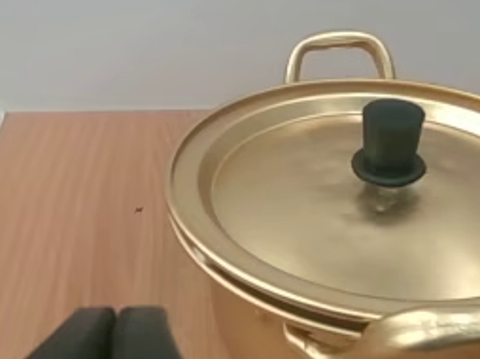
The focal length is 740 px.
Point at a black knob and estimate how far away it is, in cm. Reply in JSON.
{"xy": [386, 163], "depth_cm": 27.3}
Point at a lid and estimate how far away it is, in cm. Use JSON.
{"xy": [365, 201], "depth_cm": 27.0}
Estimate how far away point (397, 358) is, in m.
0.219
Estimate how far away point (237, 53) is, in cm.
47.5
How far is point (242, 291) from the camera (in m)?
0.243
